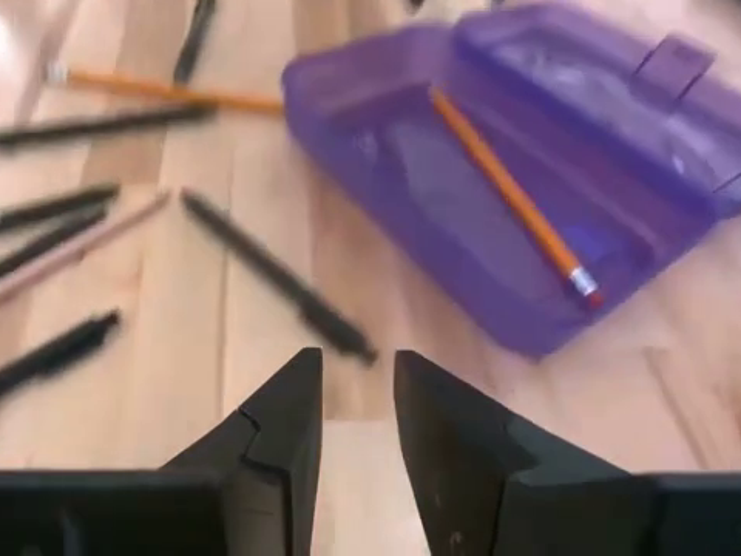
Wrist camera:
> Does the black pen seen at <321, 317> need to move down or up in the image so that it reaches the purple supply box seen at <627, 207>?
up
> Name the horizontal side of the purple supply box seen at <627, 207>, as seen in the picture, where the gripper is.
left
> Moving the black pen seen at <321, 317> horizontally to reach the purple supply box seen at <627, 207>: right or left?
right
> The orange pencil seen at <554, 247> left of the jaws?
nope
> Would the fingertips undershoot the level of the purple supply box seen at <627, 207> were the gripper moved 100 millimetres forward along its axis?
yep
